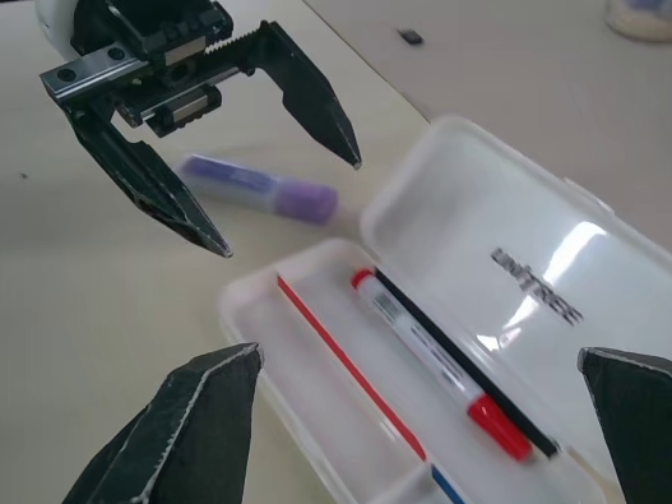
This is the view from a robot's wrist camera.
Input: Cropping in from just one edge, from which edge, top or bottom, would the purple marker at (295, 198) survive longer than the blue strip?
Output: bottom
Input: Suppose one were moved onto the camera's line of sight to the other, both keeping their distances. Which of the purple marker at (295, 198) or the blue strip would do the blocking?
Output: the blue strip
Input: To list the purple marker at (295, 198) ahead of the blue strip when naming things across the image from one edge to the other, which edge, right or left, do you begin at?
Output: left
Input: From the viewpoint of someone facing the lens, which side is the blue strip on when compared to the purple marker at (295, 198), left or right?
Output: left
